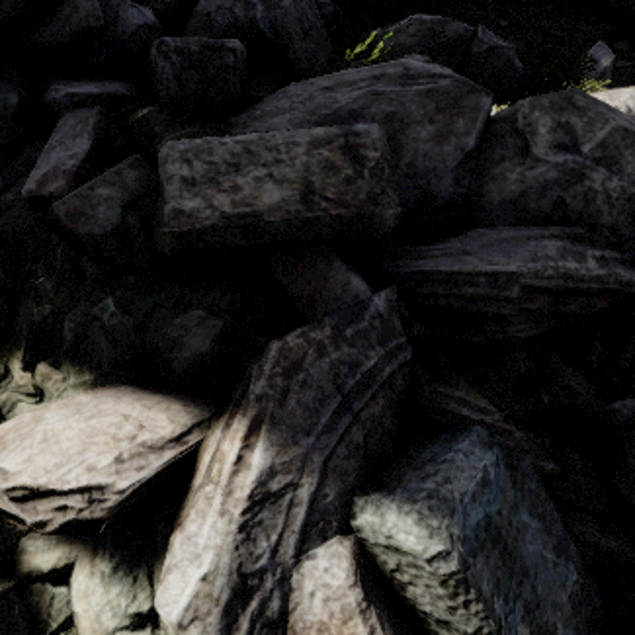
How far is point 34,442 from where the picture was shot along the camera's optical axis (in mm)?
1395

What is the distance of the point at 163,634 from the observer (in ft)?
4.87

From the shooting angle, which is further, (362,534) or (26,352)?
(26,352)

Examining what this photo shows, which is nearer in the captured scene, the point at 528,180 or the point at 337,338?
the point at 337,338

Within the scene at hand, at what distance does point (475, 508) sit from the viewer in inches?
57.3

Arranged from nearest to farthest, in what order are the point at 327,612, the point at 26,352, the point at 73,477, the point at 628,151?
1. the point at 73,477
2. the point at 327,612
3. the point at 26,352
4. the point at 628,151

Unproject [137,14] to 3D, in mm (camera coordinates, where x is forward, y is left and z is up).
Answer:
(2443, 765, 1285)

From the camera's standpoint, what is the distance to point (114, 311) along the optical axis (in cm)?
170

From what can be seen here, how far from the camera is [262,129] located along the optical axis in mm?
2060

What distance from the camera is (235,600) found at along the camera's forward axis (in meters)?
1.44

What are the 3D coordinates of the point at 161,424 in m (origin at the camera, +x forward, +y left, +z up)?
(1.42, 0.36, -0.23)

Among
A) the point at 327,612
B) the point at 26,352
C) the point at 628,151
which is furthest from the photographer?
the point at 628,151

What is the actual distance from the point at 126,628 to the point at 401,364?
880 millimetres

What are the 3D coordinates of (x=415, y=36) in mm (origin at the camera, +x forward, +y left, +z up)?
(3202, -501, 1493)

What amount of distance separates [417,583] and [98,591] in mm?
730

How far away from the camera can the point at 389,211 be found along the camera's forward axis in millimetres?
1707

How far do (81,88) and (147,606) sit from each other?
1.73 m

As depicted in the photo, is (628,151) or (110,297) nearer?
(110,297)

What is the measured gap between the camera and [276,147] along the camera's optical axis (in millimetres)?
1751

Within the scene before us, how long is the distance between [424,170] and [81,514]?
146 centimetres

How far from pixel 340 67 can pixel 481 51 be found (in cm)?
75

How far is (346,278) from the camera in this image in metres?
1.71

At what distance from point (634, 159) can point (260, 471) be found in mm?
1606
